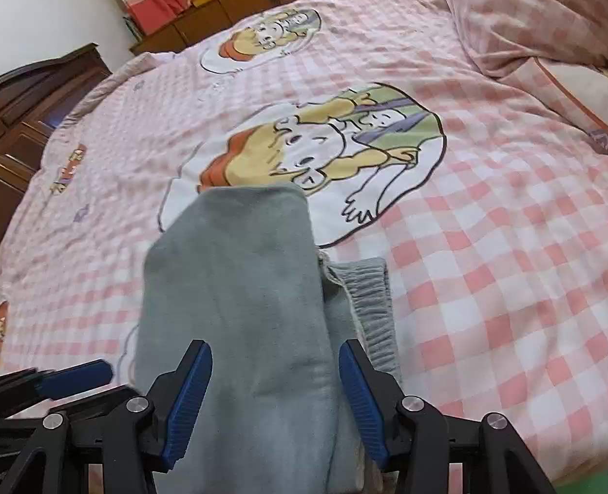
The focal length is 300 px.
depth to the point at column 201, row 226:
0.178 meters
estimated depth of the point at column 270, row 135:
0.350 meters
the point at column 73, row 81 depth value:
1.072 meters
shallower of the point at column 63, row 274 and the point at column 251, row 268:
the point at column 251, row 268
